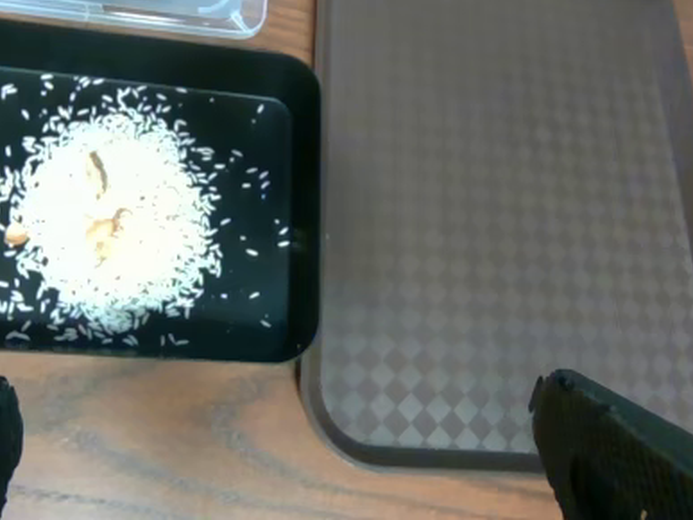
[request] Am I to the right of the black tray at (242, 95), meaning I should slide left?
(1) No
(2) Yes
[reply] (2)
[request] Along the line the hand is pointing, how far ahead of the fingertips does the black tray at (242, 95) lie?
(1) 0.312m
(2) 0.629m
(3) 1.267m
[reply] (1)
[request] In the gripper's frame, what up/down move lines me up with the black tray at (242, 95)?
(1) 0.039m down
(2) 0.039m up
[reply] (1)
